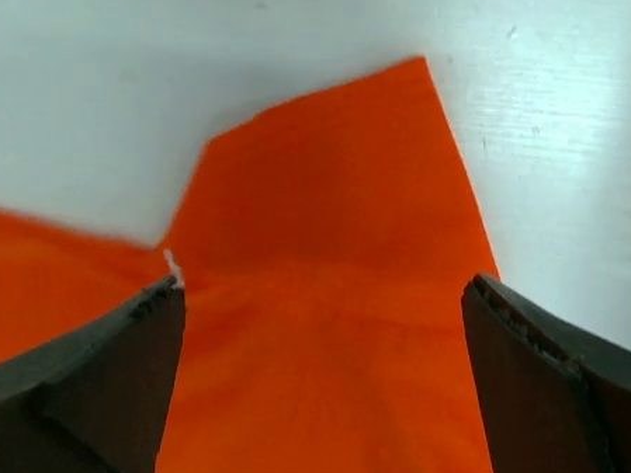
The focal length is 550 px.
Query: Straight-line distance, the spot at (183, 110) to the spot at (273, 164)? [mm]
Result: Just about 51 millimeters.
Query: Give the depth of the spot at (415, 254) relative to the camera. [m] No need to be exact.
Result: It's about 0.27 meters away.
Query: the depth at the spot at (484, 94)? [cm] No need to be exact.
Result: That's 24 centimeters.
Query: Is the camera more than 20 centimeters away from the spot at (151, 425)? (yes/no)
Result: No
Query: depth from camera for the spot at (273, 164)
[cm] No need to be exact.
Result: The spot at (273, 164) sits about 26 centimeters away.
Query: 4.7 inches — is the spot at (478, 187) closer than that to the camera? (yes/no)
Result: No
